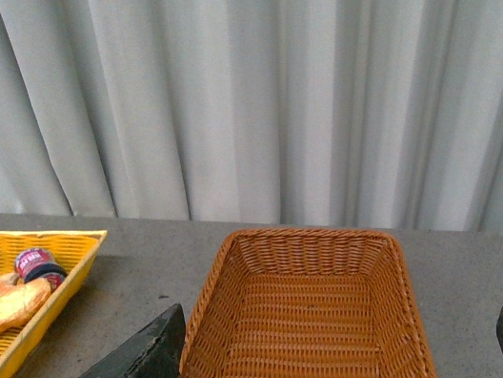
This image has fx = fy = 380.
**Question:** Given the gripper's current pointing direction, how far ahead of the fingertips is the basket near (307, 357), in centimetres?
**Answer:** about 21.9 centimetres

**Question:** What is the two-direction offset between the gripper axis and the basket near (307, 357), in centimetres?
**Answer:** 0.3 centimetres left / 26.6 centimetres down

